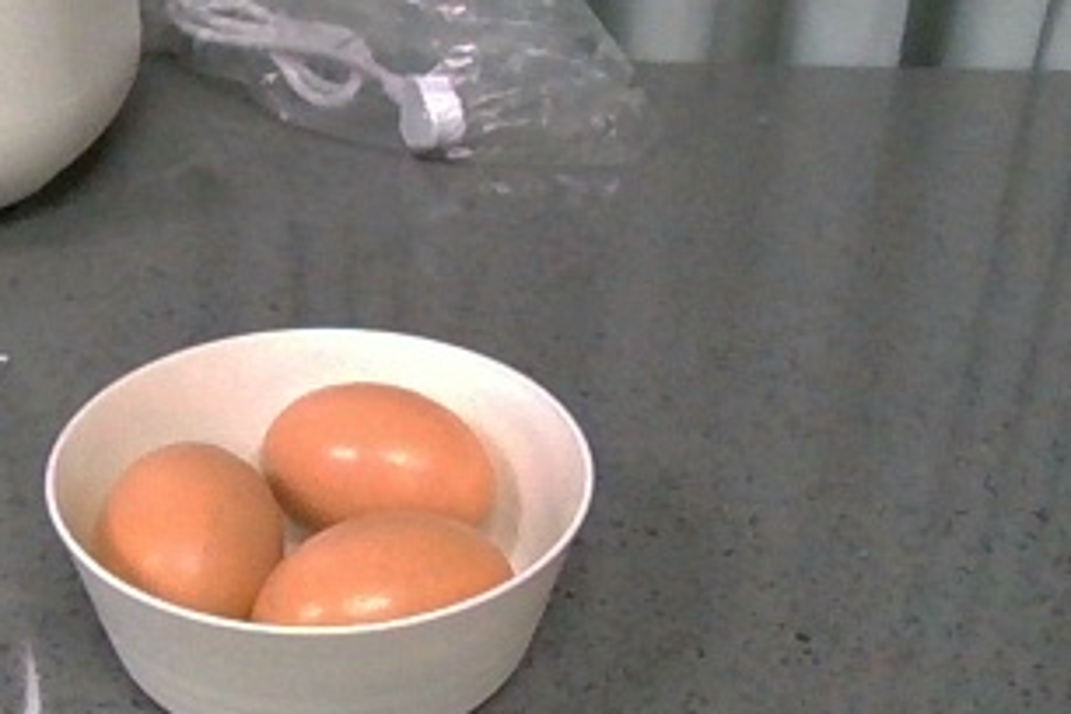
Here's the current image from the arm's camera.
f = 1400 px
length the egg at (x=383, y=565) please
4.9 cm.
